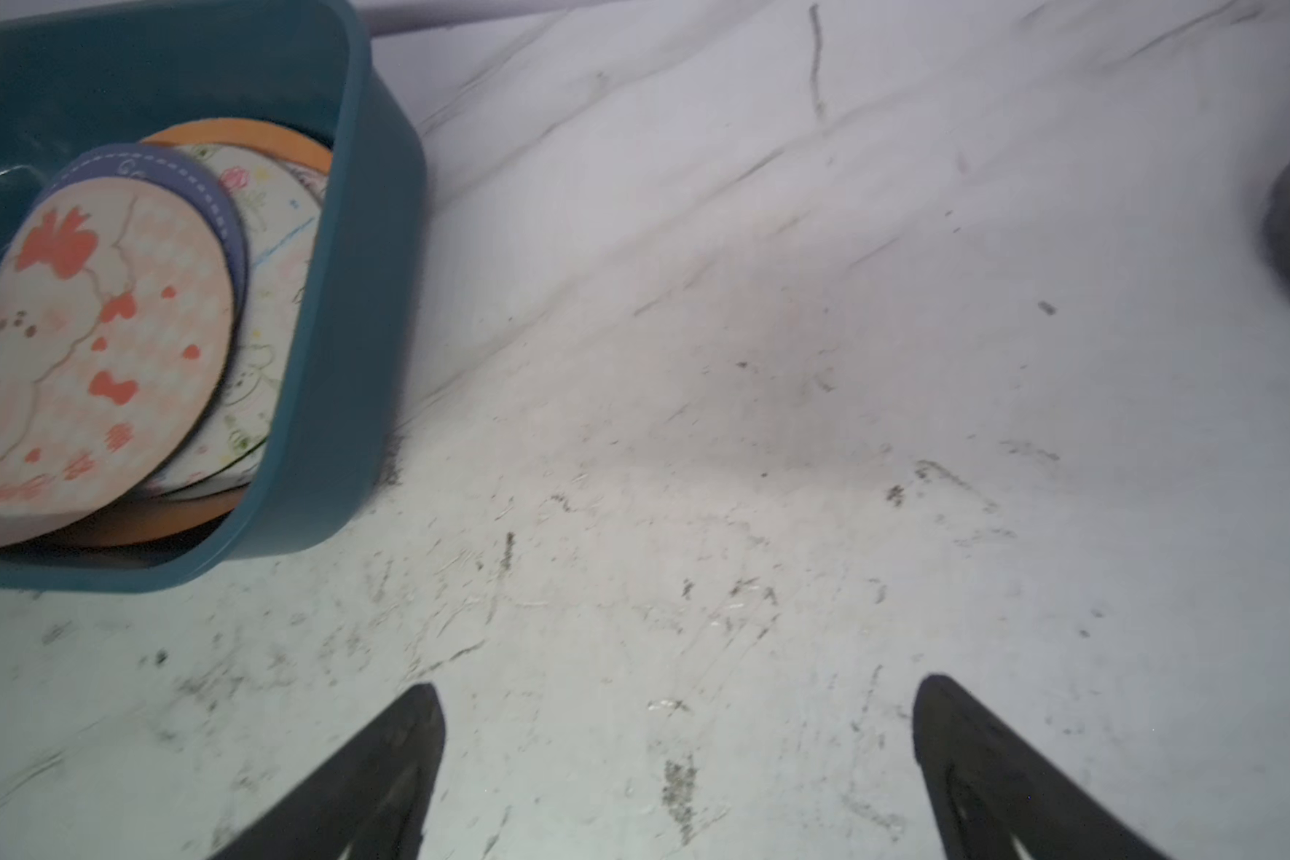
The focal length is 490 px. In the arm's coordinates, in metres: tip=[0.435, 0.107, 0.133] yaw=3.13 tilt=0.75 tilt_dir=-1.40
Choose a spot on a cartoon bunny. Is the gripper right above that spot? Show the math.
Cartoon bunny: at (98, 325)
Going straight down, the gripper lands at: (721, 639)
Error right in the picture ≈ -0.297 m
Error up in the picture ≈ 0.131 m
Picture right, in the arm's axes = (cos(yaw), sin(yaw)) = (cos(3.13), sin(3.13)) = (-1.000, 0.012)
Picture up, in the arm's axes = (-sin(yaw), cos(yaw)) = (-0.012, -1.000)
Move = error right · picture right + error up · picture up = -0.297 · (-1.000, 0.012) + 0.131 · (-0.012, -1.000) = (0.295, -0.135) m
New position = tip + move = (0.435, 0.107) + (0.295, -0.135) = (0.730, -0.028) m
Distance to move = √(0.295² + (-0.135)²) = 0.324 m
Lined up (within 0.02 m)? 0.324 ≥ 0.02, so no
